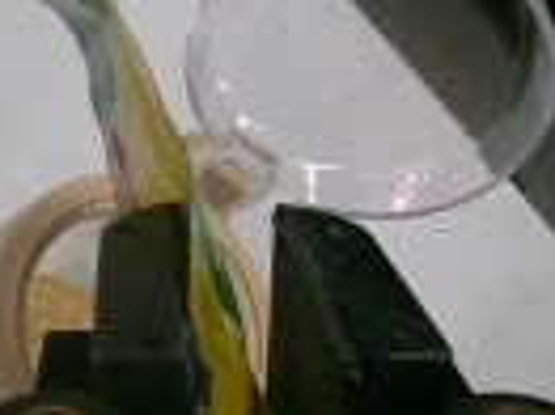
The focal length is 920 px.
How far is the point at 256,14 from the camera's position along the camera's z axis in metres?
0.208

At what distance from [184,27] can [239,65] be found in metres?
0.169

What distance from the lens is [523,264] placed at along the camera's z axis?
0.461m

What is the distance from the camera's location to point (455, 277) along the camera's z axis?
1.410 feet

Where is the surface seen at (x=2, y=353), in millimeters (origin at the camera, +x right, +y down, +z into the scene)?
(-61, 32, 195)

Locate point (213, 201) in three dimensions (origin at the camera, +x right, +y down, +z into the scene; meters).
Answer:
(-0.017, -0.001, 0.240)

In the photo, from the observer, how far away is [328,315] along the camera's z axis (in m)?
0.087

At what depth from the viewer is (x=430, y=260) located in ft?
1.387

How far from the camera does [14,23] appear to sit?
33.0 centimetres

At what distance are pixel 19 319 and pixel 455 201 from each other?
10.4 centimetres

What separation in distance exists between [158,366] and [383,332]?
0.020 meters

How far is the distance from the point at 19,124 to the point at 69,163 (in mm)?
23

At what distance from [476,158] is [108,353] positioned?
0.507 feet

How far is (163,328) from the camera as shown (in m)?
0.085

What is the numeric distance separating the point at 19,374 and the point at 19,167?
13.3 cm

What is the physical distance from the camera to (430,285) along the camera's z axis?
1.372 feet

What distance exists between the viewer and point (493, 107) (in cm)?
21.3

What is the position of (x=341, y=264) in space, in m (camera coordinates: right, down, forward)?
(0.006, 0.006, 0.098)
